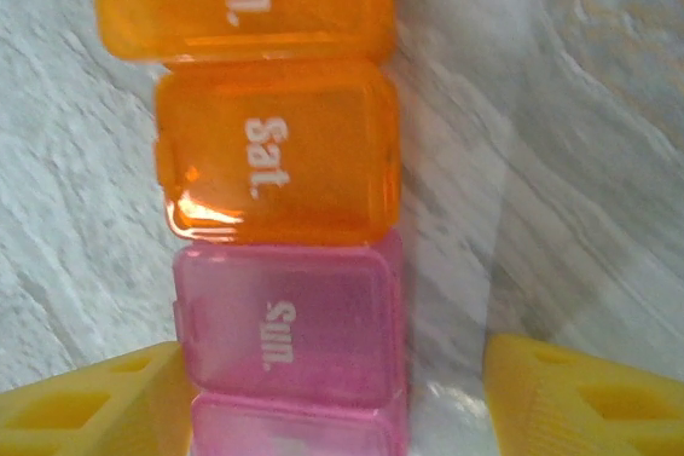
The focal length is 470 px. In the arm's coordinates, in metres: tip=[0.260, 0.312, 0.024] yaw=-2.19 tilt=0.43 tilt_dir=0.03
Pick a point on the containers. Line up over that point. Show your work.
Containers: pixel (282, 236)
Going straight down, the gripper lands at: (341, 360)
Offset right in the picture ≈ -0.005 m
Offset up in the picture ≈ 0.028 m
Picture right, in the arm's axes = (cos(yaw), sin(yaw)) = (cos(-2.19), sin(-2.19)) = (-0.580, -0.814)
Picture up, in the arm's axes = (-sin(yaw), cos(yaw)) = (0.814, -0.580)
Move = offset right * picture right + offset up * picture up = -0.005 * (-0.580, -0.814) + 0.028 * (0.814, -0.580) = (0.026, -0.012) m
New position = tip + move = (0.260, 0.312) + (0.026, -0.012) = (0.286, 0.300) m
Distance to move = sqrt(0.026^2 + (-0.012)^2) = 0.029 m
Lined up before the move (within 0.02 m)? 0.029 >= 0.02, so no
